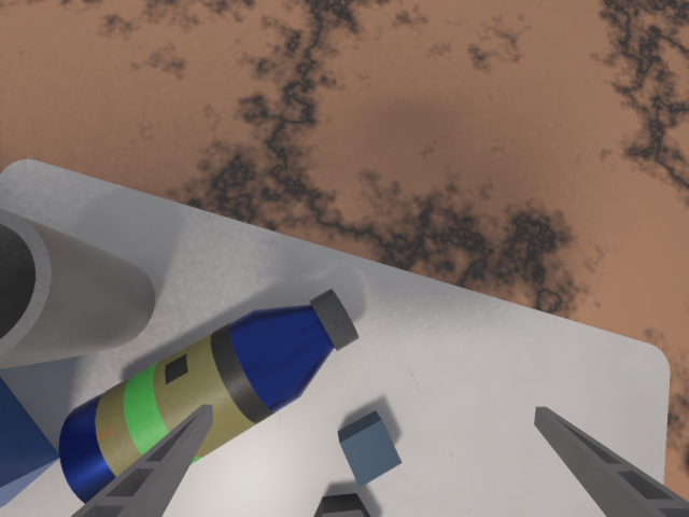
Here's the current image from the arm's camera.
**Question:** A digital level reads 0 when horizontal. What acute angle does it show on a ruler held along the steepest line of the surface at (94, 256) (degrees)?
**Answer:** 88

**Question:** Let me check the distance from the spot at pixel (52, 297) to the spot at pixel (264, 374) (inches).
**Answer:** 3.2

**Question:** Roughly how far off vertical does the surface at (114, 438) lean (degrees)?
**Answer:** 84

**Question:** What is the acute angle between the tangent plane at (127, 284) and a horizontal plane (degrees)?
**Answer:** 87

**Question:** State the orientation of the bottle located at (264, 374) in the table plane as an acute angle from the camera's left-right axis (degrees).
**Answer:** 30

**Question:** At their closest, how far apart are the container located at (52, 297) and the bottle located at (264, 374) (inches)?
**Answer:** 0.8

